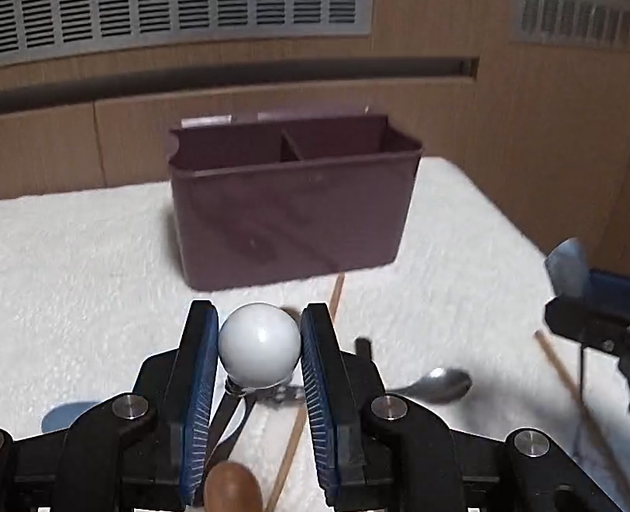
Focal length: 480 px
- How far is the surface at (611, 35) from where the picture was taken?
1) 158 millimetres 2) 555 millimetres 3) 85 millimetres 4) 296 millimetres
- 2
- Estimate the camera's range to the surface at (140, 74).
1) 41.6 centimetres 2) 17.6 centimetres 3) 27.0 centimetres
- 1
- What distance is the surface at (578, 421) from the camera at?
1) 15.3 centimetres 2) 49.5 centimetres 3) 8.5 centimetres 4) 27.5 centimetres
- 4
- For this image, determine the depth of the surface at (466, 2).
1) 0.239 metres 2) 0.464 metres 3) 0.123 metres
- 2
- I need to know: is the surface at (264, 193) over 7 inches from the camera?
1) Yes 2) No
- 1
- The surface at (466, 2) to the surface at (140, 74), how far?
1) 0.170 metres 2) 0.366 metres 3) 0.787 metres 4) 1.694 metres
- 2
